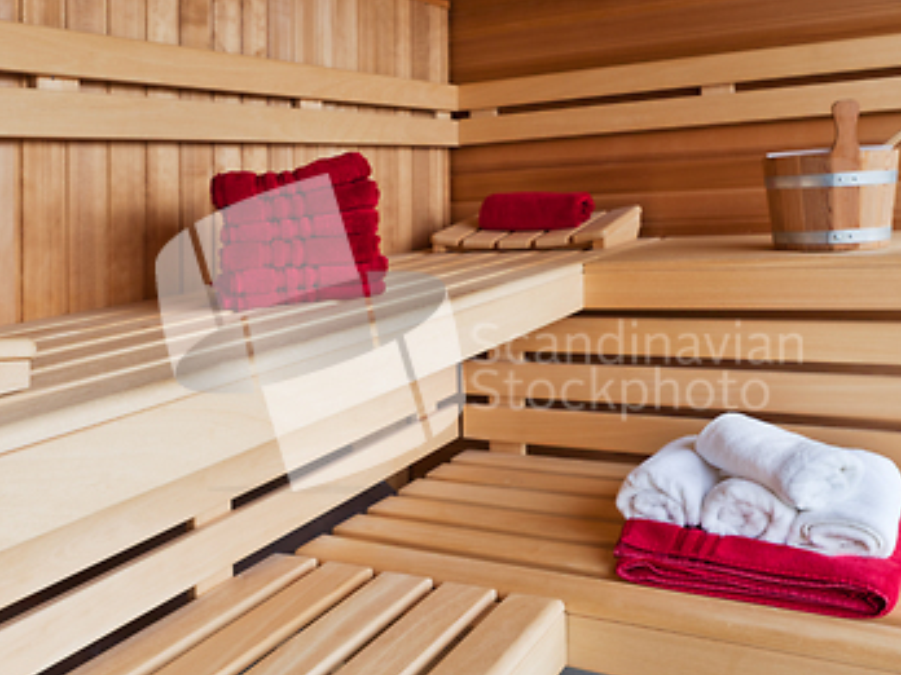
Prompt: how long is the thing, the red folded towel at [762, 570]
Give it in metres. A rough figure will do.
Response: 0.4 m.

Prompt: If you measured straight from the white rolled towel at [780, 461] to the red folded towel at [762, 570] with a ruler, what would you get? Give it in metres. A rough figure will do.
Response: 0.2 m.

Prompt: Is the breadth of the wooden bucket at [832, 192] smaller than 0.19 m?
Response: No.

